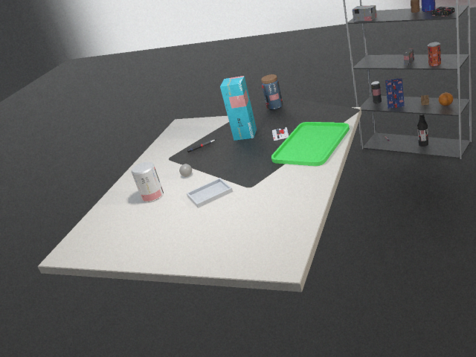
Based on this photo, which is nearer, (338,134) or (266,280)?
(266,280)

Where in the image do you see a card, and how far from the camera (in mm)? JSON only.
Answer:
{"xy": [280, 134], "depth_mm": 1897}

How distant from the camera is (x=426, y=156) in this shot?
3.295 metres

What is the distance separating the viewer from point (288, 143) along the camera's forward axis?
1.812m

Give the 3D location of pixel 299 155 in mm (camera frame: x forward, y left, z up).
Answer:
(1729, -198, 76)

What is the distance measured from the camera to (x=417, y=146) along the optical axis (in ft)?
11.162

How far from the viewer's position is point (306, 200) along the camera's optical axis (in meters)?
1.502

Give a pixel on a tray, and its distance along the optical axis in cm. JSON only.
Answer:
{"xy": [311, 143], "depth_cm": 177.6}

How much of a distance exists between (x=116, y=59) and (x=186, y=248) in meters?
6.079

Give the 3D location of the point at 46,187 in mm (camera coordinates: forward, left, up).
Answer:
(4159, 1491, -67)

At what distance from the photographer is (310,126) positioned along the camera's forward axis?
188.7 cm

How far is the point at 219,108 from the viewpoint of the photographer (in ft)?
15.595

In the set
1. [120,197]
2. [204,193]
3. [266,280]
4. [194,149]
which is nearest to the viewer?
[266,280]

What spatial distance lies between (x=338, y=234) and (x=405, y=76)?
213.9 cm

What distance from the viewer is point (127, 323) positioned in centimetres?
260.9

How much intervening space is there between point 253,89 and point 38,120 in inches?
92.63

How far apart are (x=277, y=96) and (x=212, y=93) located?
3.119 metres

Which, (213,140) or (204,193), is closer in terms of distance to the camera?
(204,193)

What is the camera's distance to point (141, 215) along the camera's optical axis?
1.637 m
